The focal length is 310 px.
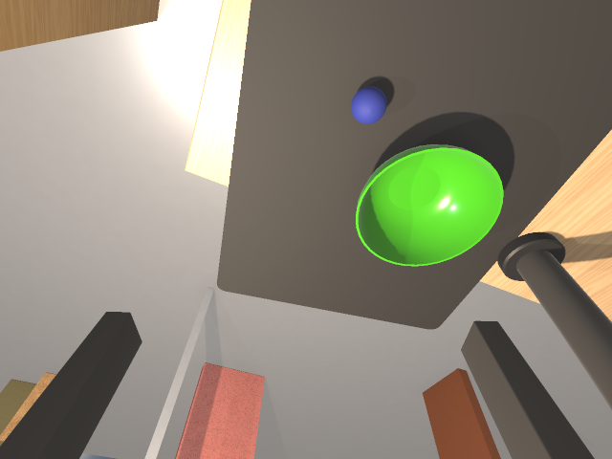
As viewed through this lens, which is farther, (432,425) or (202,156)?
(432,425)

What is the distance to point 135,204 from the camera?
4.471ft

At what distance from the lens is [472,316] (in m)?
1.770

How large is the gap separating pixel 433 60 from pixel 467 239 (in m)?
0.226

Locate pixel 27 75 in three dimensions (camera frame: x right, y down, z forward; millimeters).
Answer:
(-941, -521, 1054)

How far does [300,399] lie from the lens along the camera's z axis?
2442mm

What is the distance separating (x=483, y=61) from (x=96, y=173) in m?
1.408

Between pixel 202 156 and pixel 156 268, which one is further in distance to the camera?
pixel 156 268

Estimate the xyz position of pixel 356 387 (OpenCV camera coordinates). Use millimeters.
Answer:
(371, 1169, 2306)

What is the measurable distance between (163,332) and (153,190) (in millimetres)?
1045

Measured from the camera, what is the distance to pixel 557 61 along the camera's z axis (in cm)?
33.8

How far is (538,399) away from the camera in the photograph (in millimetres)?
76

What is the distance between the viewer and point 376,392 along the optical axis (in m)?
2.343

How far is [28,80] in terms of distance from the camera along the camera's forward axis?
1065mm

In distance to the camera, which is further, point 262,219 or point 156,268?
point 156,268

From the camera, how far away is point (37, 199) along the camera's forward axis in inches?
53.59

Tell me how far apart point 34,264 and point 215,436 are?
1377mm

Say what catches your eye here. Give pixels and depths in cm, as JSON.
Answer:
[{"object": "bowl", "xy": [428, 205], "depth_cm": 44.8}, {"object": "ball", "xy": [368, 105], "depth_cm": 33.3}]
